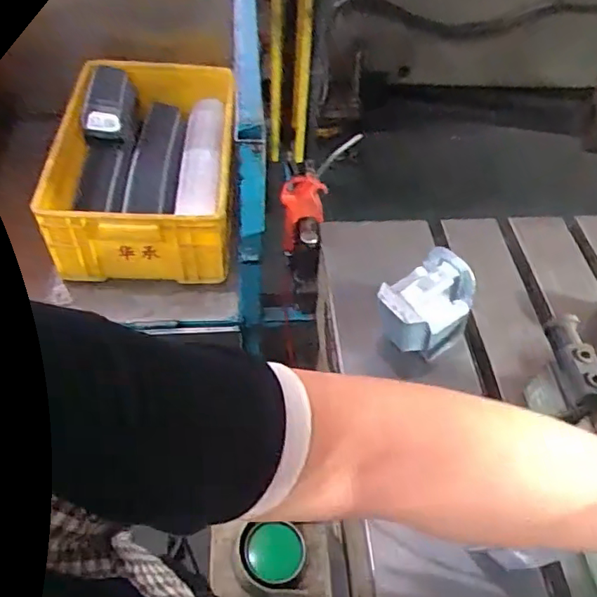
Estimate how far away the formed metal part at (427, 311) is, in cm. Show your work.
Edges: (385, 336), (474, 274)
True size ≈ 12.3 cm
Apparent size = √((474 - 385)² + (336 - 274)²) = 108 px
Focal length ≈ 560 px
Depth = focal length · true size / apparent size = 560 · 12.3 / 108 = 63.8 cm
